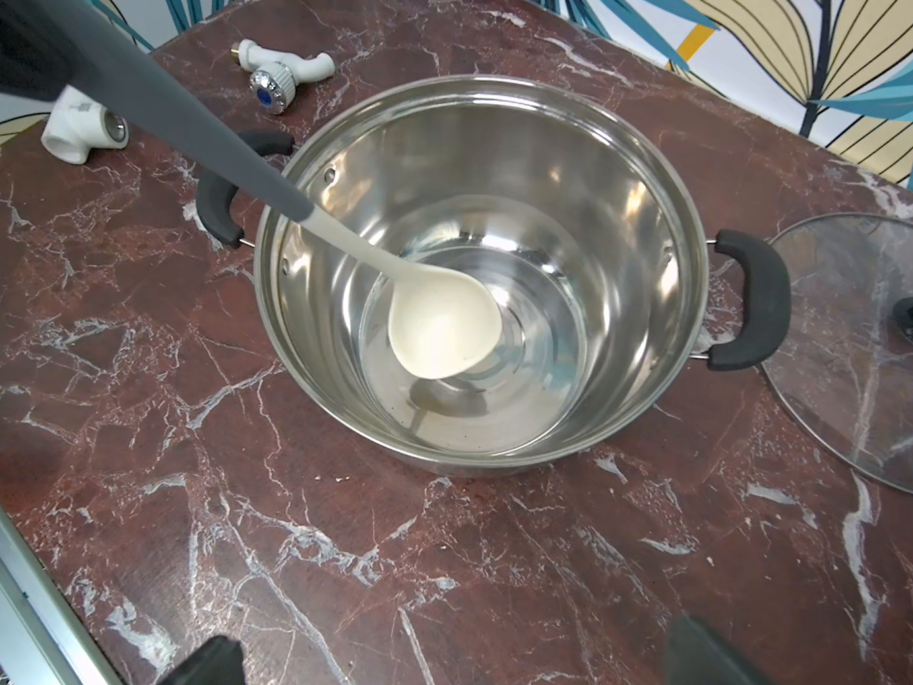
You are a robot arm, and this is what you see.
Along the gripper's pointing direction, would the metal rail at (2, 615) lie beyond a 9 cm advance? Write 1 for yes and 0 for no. 1
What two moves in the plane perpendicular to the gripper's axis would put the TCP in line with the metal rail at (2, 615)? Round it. Go 30 cm left and 17 cm down.
